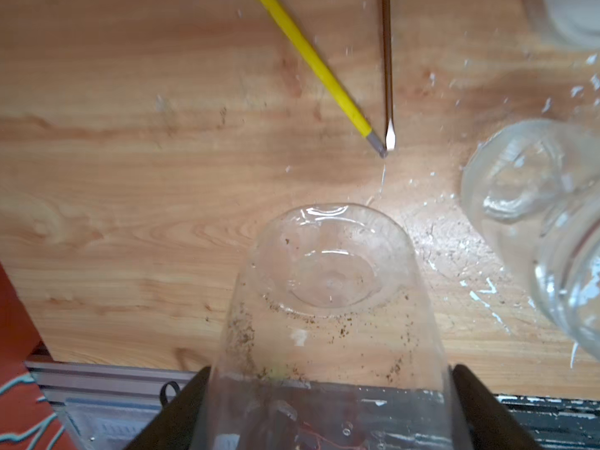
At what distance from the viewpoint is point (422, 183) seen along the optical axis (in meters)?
0.203

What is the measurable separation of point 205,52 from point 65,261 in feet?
0.813

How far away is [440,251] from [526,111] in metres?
0.109

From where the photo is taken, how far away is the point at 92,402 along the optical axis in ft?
1.323

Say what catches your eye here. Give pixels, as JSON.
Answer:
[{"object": "emptied jar", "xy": [328, 308]}]

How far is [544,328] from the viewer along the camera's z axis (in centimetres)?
22.7

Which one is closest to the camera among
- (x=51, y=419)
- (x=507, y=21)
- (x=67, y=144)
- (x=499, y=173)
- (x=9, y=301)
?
(x=507, y=21)

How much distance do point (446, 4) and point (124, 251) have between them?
322 mm

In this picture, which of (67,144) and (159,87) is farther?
(67,144)

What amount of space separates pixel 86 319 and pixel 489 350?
42.2cm

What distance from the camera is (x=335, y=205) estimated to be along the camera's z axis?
0.733 feet

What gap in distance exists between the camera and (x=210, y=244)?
266 mm

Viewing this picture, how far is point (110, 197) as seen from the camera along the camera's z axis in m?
0.268

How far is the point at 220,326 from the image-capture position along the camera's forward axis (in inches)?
11.99

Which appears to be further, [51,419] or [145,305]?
[51,419]

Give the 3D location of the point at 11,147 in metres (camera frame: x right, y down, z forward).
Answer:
(-0.243, -0.062, 0.269)

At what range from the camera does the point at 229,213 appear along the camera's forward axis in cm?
24.8

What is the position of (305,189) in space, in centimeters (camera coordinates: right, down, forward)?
(0.6, -2.7, 22.5)
